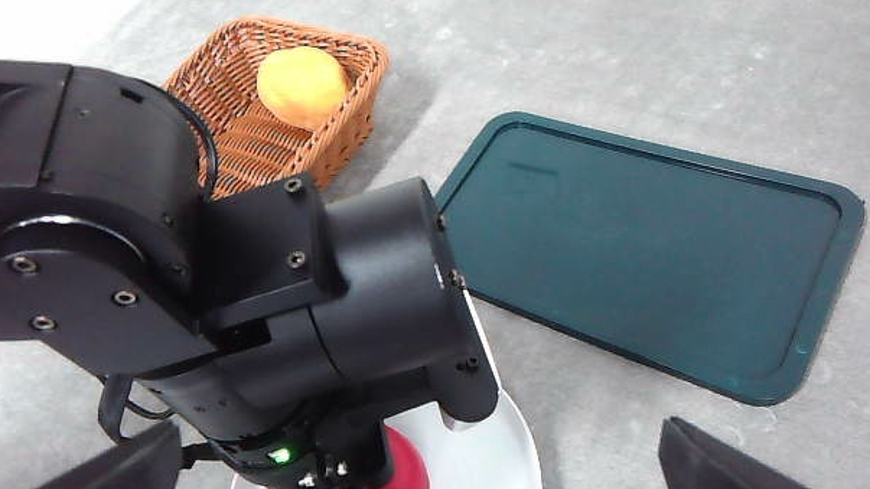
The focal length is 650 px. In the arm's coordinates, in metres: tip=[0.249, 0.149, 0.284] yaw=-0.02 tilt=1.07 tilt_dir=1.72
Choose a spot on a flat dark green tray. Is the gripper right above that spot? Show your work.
Flat dark green tray: at (654, 250)
Spot straight below the gripper: below the picture
Offset right in the picture ≈ 0.086 m
Offset up in the picture ≈ 0.231 m
Picture right, in the arm's axes = (cos(yaw), sin(yaw)) = (cos(-0.02), sin(-0.02)) = (1.000, -0.020)
Picture up, in the arm's axes = (-sin(yaw), cos(yaw)) = (0.020, 1.000)
Move = offset right * picture right + offset up * picture up = 0.086 * (1.000, -0.020) + 0.231 * (0.020, 1.000) = (0.091, 0.229) m
Target = tip + move = (0.249, 0.149) + (0.091, 0.229) = (0.340, 0.378) m
Length of the move = sqrt(0.091^2 + 0.229^2) = 0.246 m
Lined up (within 0.02 m)? 0.246 >= 0.02, so no
